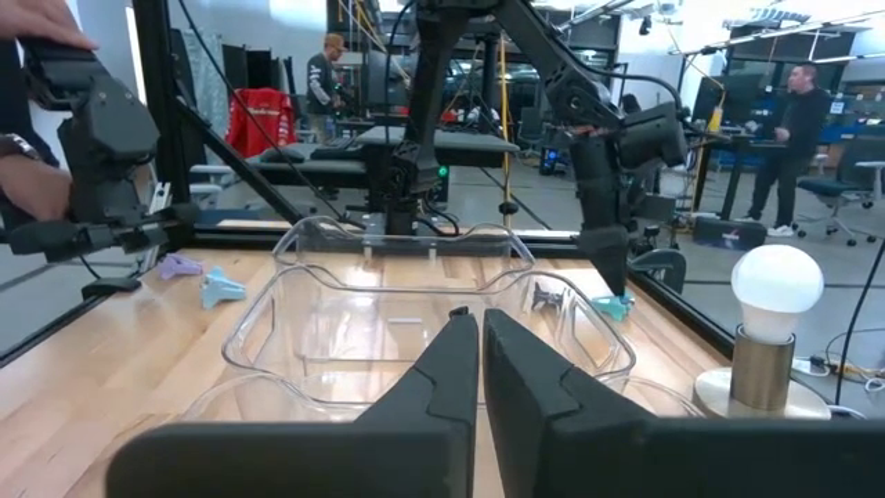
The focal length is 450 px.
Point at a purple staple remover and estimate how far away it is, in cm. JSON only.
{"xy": [176, 264], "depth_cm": 63.9}
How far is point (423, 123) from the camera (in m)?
0.689
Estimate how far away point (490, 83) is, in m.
1.442
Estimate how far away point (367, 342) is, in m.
0.486
